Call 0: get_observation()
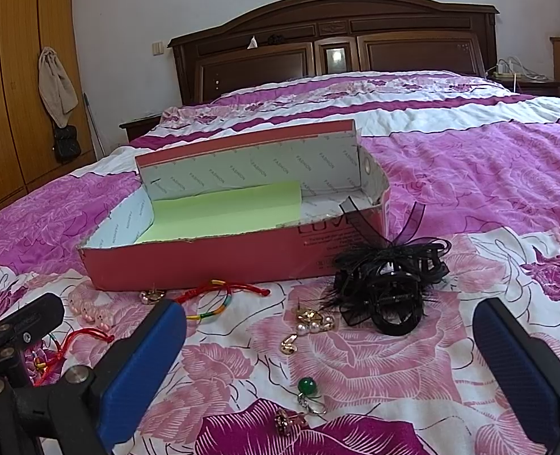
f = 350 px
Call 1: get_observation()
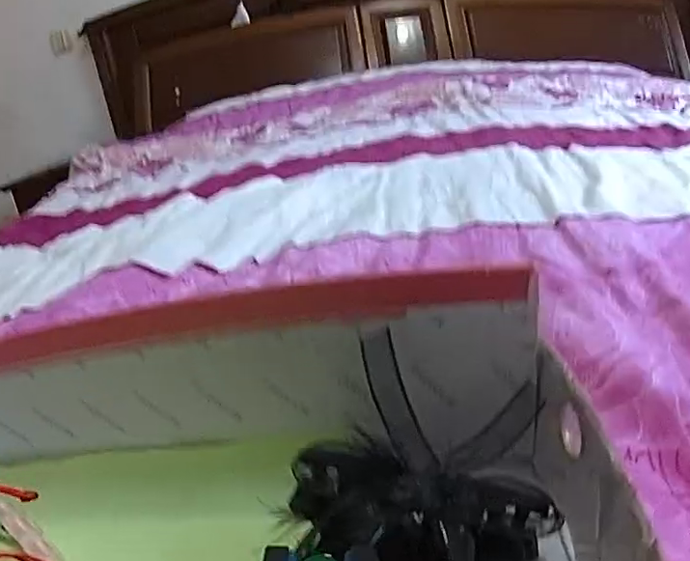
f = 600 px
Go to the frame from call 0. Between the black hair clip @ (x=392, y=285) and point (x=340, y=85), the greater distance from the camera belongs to point (x=340, y=85).
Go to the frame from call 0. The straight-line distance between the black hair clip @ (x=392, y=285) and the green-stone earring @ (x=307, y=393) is 8.4cm.
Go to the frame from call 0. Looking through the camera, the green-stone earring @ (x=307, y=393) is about 16.7cm away.
